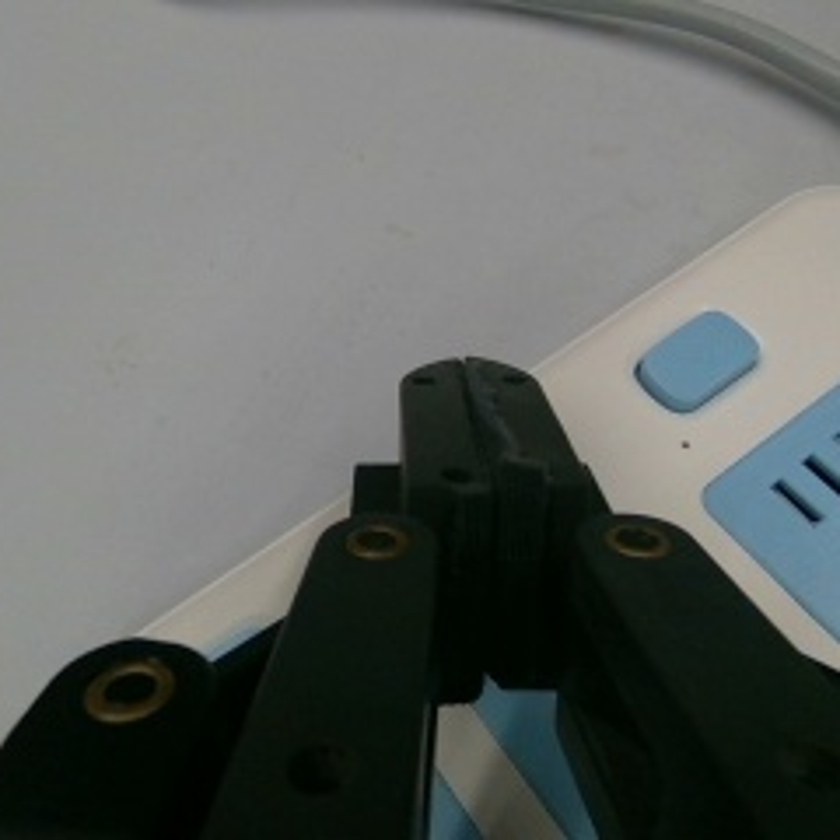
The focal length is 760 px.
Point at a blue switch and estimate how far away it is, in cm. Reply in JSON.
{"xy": [701, 358], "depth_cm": 11.1}
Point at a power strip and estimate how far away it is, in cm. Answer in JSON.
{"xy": [834, 404], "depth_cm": 10.6}
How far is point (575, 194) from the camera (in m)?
0.170
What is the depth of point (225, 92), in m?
0.198
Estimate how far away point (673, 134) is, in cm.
17.6
